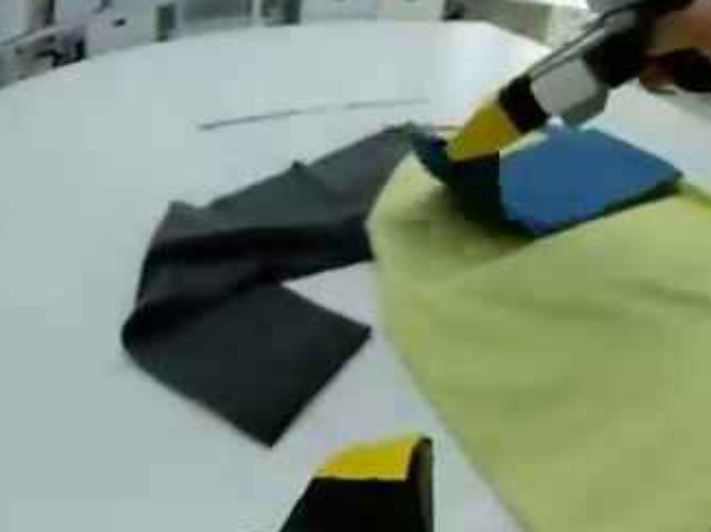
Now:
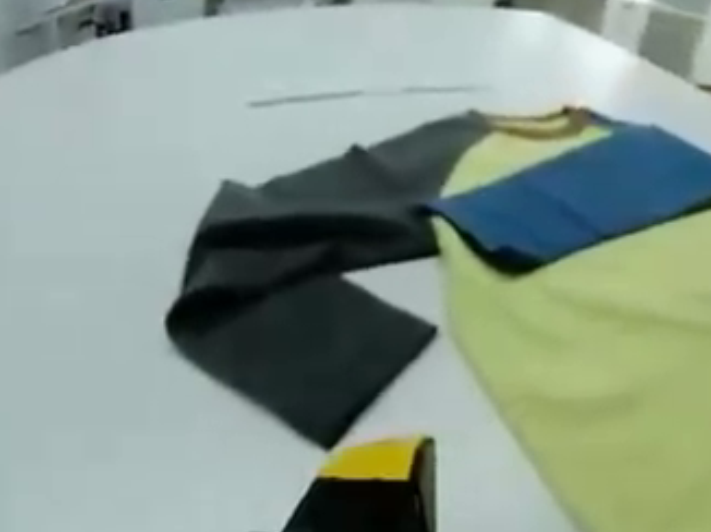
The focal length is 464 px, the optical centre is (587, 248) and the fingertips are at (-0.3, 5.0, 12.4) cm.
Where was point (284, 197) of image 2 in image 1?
[229, 214]
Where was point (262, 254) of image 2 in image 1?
[210, 267]
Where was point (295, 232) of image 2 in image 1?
[239, 245]
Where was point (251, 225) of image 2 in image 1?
[199, 241]
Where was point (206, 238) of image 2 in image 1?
[157, 255]
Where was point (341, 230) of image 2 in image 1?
[282, 241]
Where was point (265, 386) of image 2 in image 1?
[215, 394]
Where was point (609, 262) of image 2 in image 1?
[542, 259]
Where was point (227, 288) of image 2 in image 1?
[179, 300]
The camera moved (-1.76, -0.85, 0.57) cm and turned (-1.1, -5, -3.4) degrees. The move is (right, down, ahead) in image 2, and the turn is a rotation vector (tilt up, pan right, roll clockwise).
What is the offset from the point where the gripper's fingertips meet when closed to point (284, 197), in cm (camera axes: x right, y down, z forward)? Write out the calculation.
Match in image 1: (229, 214)
Lens distortion: too large to triangulate
Depth by eye ≈ 26.0 cm
Right of the camera ≈ -20.2 cm
Down from the camera ≈ -3.4 cm
Offset = (right, down, depth) - fingertips = (-20.2, -3.4, 26.0) - (-0.3, 5.0, 12.4) = (-19.9, -8.4, 13.6) cm
Between the fingers? no
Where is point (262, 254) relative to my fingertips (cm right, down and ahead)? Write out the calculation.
Match in image 1: (210, 267)
Lens distortion: too large to triangulate
Depth by eye ≈ 21.8 cm
Right of the camera ≈ -18.6 cm
Down from the camera ≈ 0.3 cm
Offset = (right, down, depth) - fingertips = (-18.6, 0.3, 21.8) - (-0.3, 5.0, 12.4) = (-18.3, -4.7, 9.4) cm
Between the fingers? no
